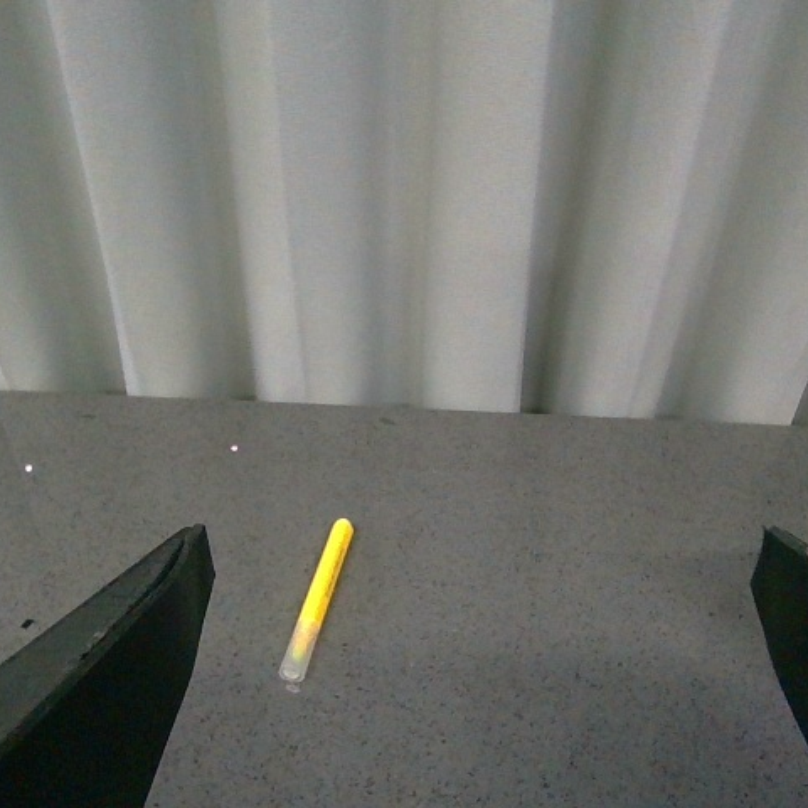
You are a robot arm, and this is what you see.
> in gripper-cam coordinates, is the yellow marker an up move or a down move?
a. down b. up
a. down
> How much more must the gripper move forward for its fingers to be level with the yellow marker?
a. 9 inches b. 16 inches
a. 9 inches
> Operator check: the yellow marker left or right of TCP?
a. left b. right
a. left
